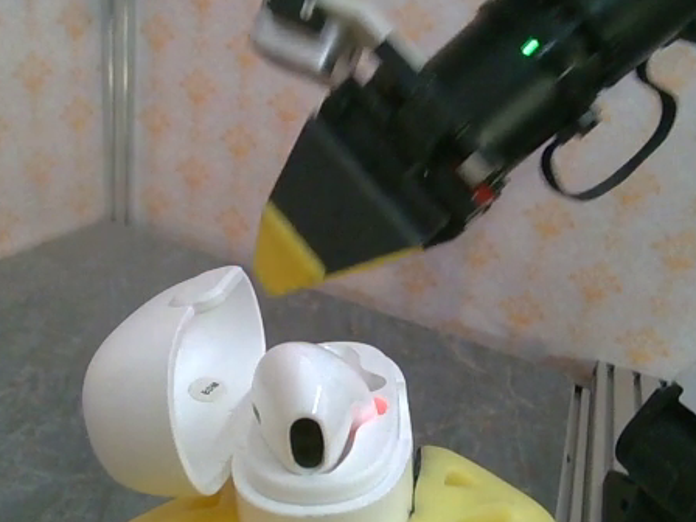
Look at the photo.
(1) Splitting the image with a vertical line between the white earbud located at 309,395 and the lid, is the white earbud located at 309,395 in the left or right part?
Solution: Right
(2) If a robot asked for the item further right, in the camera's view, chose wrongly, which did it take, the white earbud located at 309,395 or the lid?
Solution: The lid
